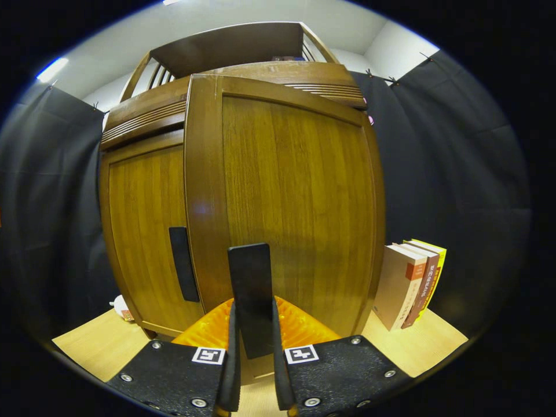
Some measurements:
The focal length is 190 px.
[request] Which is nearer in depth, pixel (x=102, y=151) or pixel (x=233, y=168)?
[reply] Pixel (x=233, y=168).
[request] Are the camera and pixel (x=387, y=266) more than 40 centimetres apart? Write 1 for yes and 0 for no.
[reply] 1
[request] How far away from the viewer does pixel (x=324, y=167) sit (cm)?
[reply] 22 centimetres.
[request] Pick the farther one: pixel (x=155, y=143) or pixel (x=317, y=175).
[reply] Pixel (x=155, y=143).
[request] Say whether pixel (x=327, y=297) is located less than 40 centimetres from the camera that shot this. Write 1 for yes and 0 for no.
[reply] 1
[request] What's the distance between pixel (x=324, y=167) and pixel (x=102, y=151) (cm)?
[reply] 45 centimetres.
